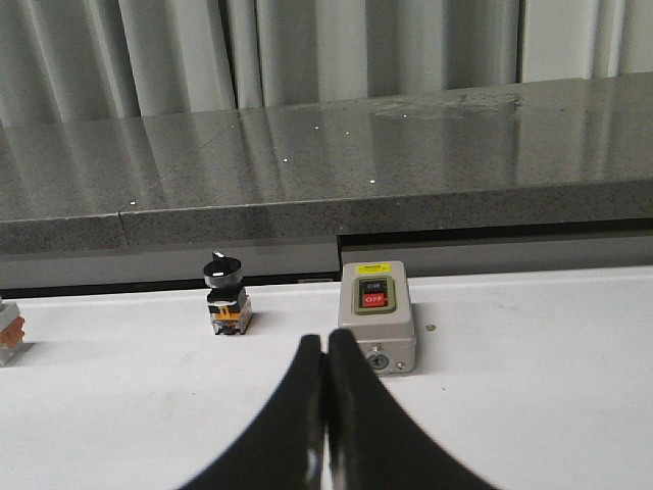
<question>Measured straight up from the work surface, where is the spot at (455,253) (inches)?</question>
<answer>0.9</answer>
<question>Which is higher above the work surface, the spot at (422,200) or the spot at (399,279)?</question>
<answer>spot at (422,200)</answer>
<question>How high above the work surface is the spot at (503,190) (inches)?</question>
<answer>3.7</answer>
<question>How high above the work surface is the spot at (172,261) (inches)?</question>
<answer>1.3</answer>
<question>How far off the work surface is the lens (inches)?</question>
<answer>10.4</answer>
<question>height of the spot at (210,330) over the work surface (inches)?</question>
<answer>0.0</answer>
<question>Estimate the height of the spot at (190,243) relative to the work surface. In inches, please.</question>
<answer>2.1</answer>
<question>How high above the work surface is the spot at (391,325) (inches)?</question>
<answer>1.8</answer>
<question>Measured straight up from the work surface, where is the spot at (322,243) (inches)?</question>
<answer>1.6</answer>
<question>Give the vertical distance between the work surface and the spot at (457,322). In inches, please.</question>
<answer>0.0</answer>
